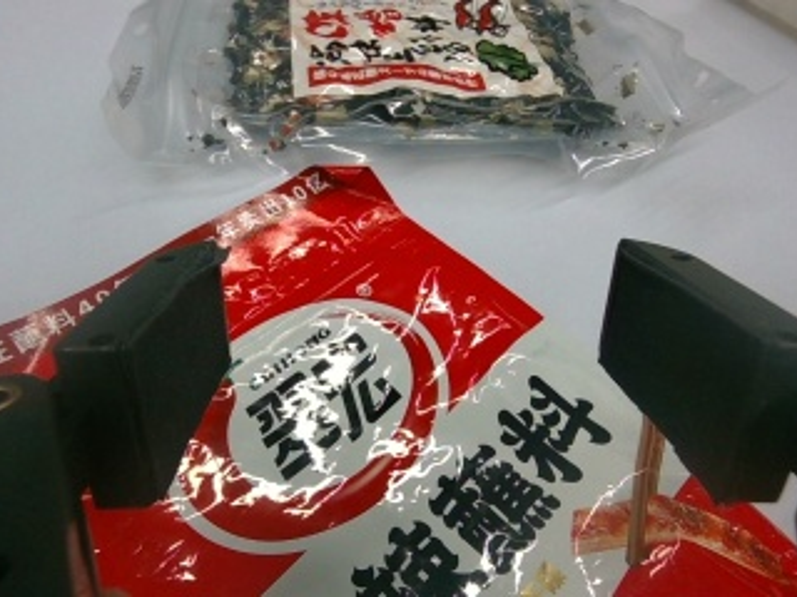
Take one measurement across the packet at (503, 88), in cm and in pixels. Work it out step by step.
Actual span: about 26.7 cm
Edge pixels: (110, 88), (743, 88)
Span in pixels = 743 - 110 = 633 px
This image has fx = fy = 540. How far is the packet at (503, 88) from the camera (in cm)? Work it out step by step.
Distance = focal length * actual span / span in pixels = 540 * 26.7 / 633 = 22.8 cm
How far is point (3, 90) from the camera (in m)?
0.226
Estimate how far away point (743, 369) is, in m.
0.076
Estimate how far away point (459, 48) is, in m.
0.251
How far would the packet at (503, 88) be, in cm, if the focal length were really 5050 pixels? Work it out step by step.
Distance = focal length * actual span / span in pixels = 5050 * 26.7 / 633 = 213.0 cm
